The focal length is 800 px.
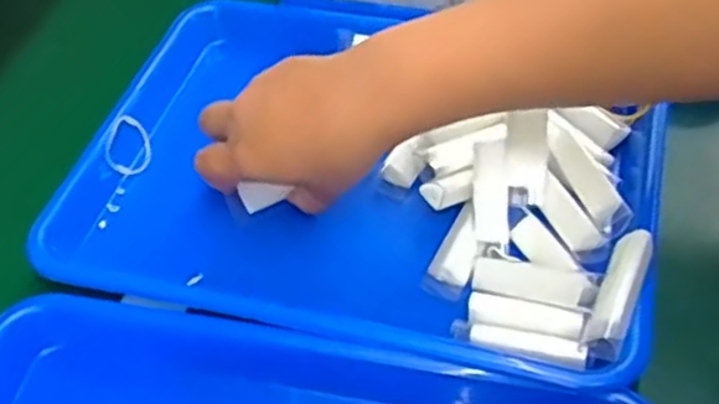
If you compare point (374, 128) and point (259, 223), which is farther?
point (259, 223)

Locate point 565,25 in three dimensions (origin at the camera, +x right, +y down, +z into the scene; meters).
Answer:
(0.086, -0.074, 0.338)

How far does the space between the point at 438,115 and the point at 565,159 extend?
111 mm

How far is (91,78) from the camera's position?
3.849 feet

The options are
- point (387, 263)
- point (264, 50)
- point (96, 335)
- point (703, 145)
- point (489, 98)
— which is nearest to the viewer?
point (489, 98)

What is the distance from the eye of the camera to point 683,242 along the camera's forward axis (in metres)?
0.47

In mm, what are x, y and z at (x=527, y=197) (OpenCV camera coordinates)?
(93, -2, 449)

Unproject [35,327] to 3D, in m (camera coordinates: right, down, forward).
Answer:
(-0.164, 0.064, 0.401)

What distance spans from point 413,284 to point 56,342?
0.613 ft

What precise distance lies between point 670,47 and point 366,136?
0.453ft

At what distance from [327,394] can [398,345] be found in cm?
4.3

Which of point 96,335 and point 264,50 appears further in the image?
point 264,50

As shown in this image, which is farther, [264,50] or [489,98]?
[264,50]

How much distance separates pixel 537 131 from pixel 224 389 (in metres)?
0.22

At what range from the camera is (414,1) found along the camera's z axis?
56.6cm

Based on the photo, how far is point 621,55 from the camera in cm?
34.5

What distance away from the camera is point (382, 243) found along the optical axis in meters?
0.46

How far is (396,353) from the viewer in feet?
1.25

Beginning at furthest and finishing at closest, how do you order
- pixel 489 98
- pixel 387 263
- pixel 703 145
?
pixel 703 145
pixel 387 263
pixel 489 98

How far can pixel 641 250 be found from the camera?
387 mm

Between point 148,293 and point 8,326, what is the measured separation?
0.07 meters

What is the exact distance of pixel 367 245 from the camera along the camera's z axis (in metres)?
0.46

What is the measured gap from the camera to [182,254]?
452mm
